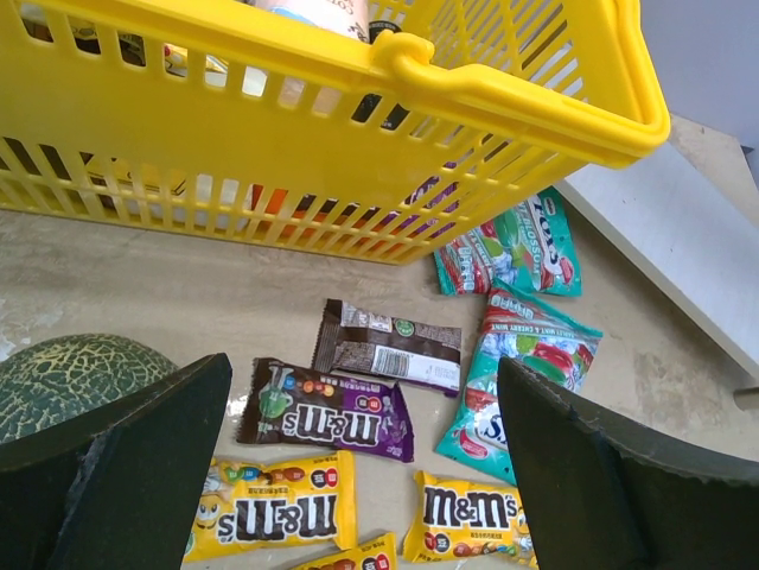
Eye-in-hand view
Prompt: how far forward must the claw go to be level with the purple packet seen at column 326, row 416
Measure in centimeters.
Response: 7.4

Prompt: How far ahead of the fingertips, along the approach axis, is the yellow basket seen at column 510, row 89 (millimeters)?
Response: 102

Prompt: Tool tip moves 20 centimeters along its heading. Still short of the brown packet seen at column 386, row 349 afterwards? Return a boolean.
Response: false

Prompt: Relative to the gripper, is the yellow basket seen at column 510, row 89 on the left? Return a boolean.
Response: false

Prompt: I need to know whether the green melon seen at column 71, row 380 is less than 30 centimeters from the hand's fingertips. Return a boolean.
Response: true

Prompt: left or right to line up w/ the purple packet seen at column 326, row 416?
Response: left

